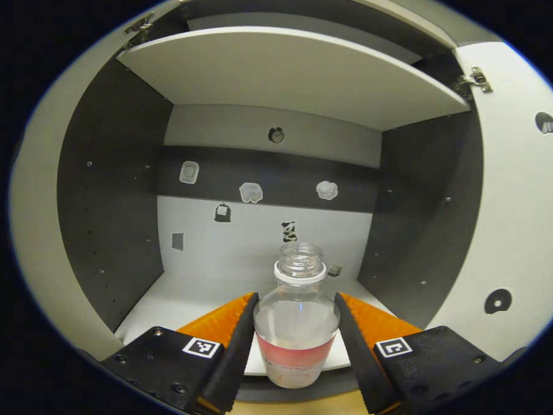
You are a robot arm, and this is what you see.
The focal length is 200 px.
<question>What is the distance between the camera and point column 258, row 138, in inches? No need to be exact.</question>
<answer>About 15 inches from the camera.</answer>
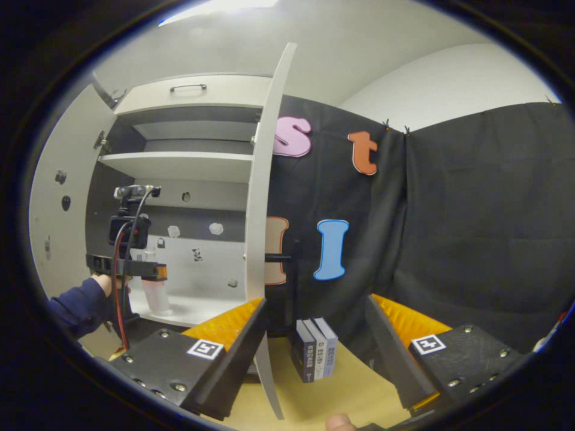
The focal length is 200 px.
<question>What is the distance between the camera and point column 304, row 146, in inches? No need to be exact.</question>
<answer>About 31 inches from the camera.</answer>
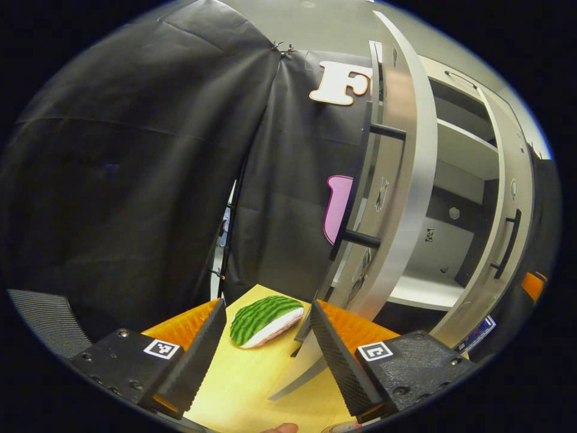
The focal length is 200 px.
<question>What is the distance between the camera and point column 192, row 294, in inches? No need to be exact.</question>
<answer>About 26 inches from the camera.</answer>
